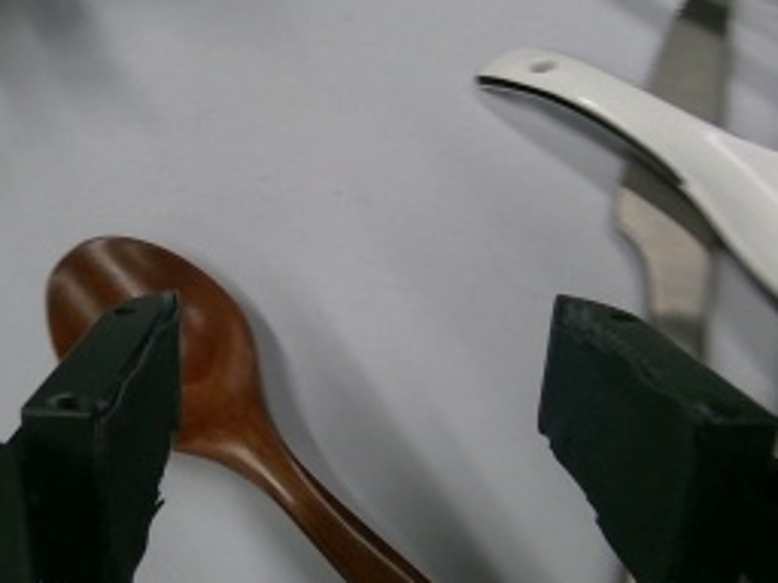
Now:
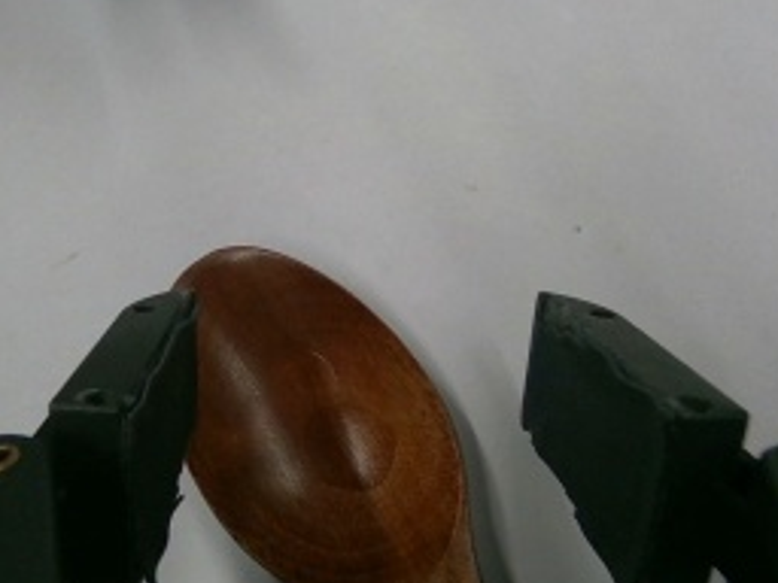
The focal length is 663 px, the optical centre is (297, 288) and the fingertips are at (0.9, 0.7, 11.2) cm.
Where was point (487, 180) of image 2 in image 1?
[278, 172]
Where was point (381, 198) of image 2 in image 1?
[205, 196]
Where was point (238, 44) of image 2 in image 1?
[102, 107]
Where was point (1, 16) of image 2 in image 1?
out of view
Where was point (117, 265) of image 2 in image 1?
[20, 281]
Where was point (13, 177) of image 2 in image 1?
out of view
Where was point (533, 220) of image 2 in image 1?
[310, 193]
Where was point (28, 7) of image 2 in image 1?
out of view
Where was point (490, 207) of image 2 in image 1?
[281, 190]
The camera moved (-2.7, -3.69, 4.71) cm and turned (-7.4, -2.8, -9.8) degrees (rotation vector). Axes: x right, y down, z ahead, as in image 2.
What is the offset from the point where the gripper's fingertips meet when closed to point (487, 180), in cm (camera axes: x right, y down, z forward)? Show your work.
Match in image 1: (278, 172)
Lens distortion: small
Corrected for the turn = (278, 172) rotated by (7.4, 2.8, 9.8) degrees = (338, 83)
Disparity in x = 338 - 487 = -149 px
Pixels from centre = 338 - 297 = 41 px
Depth = (focal length · move right - pixels from centre · move ahead) / disparity = (663 · (-2.7) - 41 · 4.71) / (-149) = (-1790.1 - 193.11) / (-149) = -1983.21 / (-149) = 13.3 cm
Right of the camera = (x - centre x) · depth / focal length = (487 - 297) · 13.3 / 663 = 3.8 cm
Down from the camera = (y - centre y) · depth / focal length = (180 - 288) · 13.3 / 663 = -2.2 cm
From the fingertips = (right, down, depth) - fingertips = (3.8, -2.2, 13.3) - (0.9, 0.7, 11.2) = (2.9, -2.9, 2.1) cm
Between the fingers? no
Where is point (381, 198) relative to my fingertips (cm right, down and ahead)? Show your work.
Match in image 1: (205, 196)
Lens distortion: small
Corrected for the turn = (205, 196) rotated by (7.4, 2.8, 9.8) degrees = (260, 96)
Disparity in x = 260 - 381 = -121 px
Pixels from centre = 260 - 297 = -37 px
Depth = (focal length · move right - pixels from centre · move ahead) / disparity = (663 · (-2.7) - (-37) · 4.71) / (-121) = (-1790.1 - (-174.27)) / (-121) = -1615.83 / (-121) = 13.4 cm
Right of the camera = (x - centre x) · depth / focal length = (381 - 297) · 13.4 / 663 = 1.7 cm
Down from the camera = (y - centre y) · depth / focal length = (198 - 288) · 13.4 / 663 = -1.8 cm
From the fingertips = (right, down, depth) - fingertips = (1.7, -1.8, 13.4) - (0.9, 0.7, 11.2) = (0.8, -2.5, 2.2) cm
Between the fingers? no
